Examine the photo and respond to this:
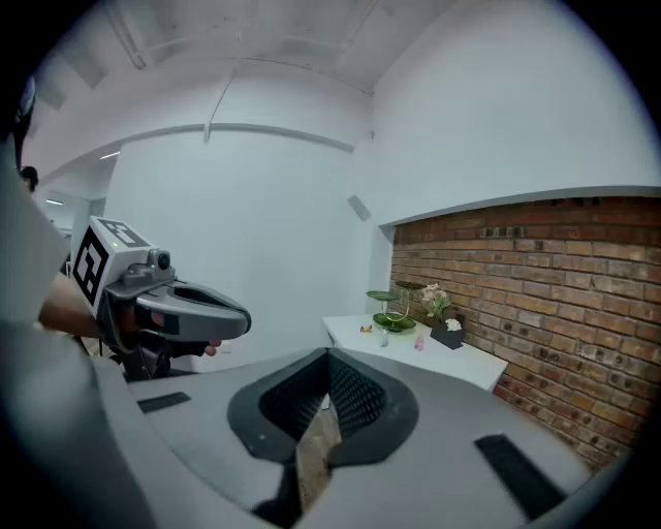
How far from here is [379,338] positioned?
2.323 ft

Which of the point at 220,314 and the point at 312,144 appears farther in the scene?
the point at 312,144

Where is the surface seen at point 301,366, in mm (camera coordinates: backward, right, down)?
(-80, -17, 53)

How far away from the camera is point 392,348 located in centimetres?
61.2

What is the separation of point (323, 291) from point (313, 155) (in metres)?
1.123

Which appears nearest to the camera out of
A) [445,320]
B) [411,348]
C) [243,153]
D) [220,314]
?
[220,314]

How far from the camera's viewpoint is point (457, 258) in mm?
713

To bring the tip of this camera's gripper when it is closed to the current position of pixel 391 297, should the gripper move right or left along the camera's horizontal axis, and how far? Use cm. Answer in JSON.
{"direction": "right", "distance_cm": 35.9}

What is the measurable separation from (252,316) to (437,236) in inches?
53.94

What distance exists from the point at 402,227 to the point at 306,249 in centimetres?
76.0

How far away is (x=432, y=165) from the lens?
0.679 meters

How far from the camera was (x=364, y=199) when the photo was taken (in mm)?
1142

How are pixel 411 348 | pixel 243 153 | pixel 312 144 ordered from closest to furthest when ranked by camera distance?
1. pixel 411 348
2. pixel 243 153
3. pixel 312 144

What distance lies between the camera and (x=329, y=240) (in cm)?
120.7

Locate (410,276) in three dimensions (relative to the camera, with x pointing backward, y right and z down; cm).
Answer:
(-103.3, 56.4, 3.3)

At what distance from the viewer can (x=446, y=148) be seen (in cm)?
57.4

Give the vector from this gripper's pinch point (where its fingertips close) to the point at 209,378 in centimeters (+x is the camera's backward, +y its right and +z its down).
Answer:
(5.5, -4.8, -0.5)

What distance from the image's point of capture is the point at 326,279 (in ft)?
4.001

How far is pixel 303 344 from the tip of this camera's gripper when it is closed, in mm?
1244

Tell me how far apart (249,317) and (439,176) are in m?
0.990

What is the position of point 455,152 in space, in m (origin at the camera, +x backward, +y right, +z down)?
(-0.531, 0.613, -0.584)

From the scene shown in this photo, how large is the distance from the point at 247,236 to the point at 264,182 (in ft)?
1.391

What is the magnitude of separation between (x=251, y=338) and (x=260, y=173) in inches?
49.56

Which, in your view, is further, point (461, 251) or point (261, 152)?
point (261, 152)

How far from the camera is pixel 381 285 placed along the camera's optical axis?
4.054 ft

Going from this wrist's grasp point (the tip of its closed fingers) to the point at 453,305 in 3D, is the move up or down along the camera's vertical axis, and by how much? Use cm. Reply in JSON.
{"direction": "down", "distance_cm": 12.9}

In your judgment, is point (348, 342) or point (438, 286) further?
point (438, 286)
